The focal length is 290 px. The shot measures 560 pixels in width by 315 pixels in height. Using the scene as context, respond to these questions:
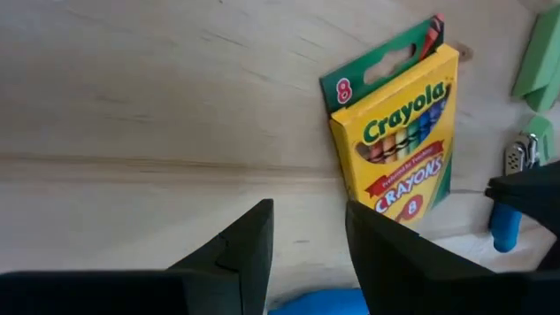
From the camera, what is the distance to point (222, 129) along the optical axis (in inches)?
3.91

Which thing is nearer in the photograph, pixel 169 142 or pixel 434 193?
pixel 169 142

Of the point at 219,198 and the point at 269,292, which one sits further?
the point at 269,292

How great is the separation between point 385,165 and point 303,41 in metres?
0.072

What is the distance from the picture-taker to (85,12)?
0.070 metres

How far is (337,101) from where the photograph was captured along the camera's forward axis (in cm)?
11.8

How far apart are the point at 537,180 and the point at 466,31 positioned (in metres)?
0.078

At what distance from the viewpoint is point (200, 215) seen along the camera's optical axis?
0.109 m

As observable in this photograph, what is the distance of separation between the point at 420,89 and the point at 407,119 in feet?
0.046

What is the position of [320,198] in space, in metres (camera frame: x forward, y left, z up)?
(0.138, -0.020, -0.020)

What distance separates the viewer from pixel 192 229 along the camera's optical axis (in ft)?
0.360

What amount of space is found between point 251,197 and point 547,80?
206 millimetres

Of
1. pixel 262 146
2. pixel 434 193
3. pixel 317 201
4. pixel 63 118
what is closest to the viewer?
pixel 63 118

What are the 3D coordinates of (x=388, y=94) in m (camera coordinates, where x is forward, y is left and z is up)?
(0.121, -0.046, 0.027)

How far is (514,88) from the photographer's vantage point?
0.187m

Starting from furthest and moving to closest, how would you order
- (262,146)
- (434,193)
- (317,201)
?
(434,193)
(317,201)
(262,146)

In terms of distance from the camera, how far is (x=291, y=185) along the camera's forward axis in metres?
0.125

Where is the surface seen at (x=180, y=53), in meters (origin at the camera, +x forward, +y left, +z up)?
(0.083, 0.029, 0.030)

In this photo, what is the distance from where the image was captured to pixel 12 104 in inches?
2.76

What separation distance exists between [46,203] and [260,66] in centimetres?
7.6

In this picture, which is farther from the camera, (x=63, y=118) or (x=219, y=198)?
(x=219, y=198)

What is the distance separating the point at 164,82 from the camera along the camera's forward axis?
0.084 metres

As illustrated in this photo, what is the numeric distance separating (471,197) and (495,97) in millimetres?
85
